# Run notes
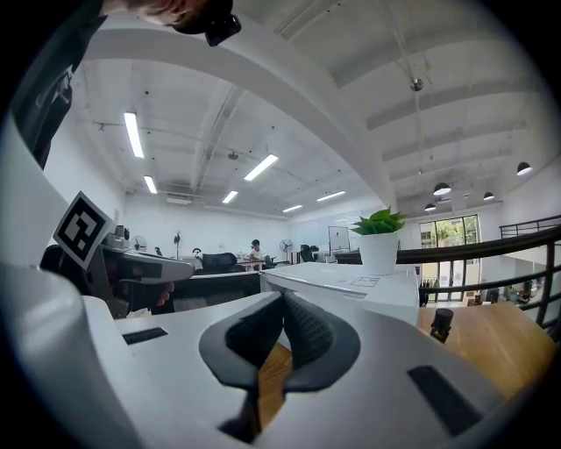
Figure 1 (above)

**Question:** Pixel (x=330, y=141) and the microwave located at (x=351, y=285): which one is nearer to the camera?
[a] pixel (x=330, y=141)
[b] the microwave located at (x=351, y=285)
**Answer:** [b] the microwave located at (x=351, y=285)

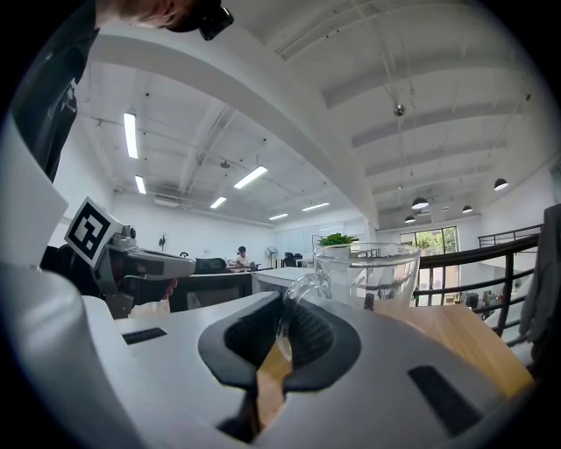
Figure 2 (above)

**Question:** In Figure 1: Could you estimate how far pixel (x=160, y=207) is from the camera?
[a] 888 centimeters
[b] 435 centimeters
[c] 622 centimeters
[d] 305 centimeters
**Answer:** [b] 435 centimeters

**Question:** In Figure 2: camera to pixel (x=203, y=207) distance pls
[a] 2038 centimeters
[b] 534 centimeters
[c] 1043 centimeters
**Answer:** [b] 534 centimeters

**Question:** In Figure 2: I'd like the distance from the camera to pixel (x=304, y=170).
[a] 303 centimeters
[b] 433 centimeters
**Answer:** [b] 433 centimeters

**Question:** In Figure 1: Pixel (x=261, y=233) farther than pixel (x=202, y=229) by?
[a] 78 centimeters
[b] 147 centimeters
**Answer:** [b] 147 centimeters

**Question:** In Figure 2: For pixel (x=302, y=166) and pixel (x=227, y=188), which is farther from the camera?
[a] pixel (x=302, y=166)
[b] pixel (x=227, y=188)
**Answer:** [b] pixel (x=227, y=188)

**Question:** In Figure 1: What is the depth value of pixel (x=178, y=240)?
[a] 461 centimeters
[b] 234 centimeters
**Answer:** [a] 461 centimeters

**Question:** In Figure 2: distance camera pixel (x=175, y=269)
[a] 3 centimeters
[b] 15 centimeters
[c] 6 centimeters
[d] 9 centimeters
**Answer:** [b] 15 centimeters

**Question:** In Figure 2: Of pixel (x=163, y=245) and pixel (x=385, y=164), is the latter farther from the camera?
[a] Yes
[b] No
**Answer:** [b] No

